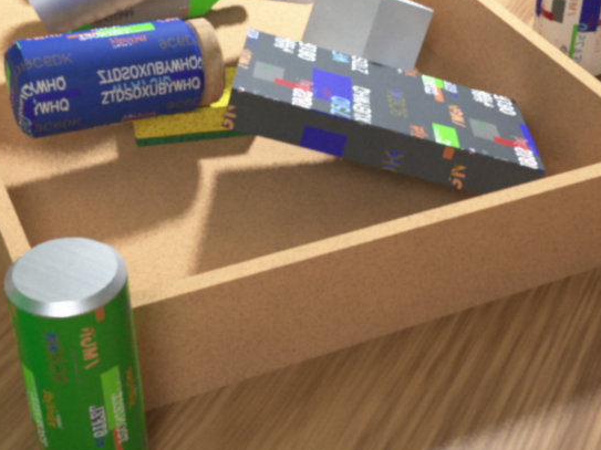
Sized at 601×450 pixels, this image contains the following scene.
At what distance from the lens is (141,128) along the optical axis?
0.797 m

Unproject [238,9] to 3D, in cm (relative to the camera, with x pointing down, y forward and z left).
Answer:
(-19.0, 98.1, 5.4)

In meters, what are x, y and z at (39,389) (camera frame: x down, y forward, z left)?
(0.074, 0.506, 0.118)

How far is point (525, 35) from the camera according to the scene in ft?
2.605

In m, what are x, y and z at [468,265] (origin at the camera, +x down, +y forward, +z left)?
(0.024, 0.651, -0.099)

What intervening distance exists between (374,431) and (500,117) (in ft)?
0.864

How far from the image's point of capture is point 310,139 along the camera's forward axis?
0.677 m

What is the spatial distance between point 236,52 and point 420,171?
289mm

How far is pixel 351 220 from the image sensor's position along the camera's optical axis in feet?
2.421

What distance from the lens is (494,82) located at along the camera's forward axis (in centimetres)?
84.7

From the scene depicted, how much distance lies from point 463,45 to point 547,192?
10.42 inches

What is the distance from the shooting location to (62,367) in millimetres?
492

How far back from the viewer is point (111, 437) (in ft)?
1.726

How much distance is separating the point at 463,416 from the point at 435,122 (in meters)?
0.201

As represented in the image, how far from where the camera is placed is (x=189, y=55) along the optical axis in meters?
0.751

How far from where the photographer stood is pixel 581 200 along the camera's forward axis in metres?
0.661
